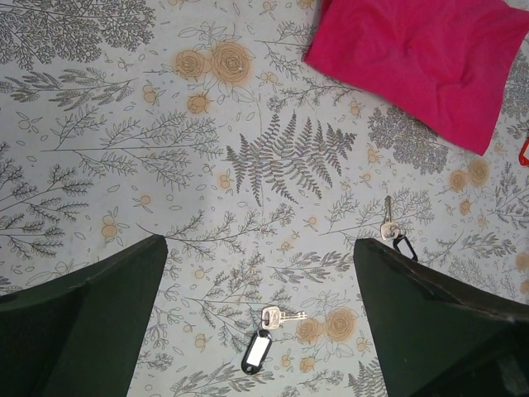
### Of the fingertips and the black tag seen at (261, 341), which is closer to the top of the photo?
the fingertips

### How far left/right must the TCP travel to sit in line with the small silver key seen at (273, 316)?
right: 1.1 centimetres

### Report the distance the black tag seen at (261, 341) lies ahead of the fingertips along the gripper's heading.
2.3 centimetres

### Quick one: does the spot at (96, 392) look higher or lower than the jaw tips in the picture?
lower

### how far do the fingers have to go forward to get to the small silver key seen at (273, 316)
4.6 centimetres

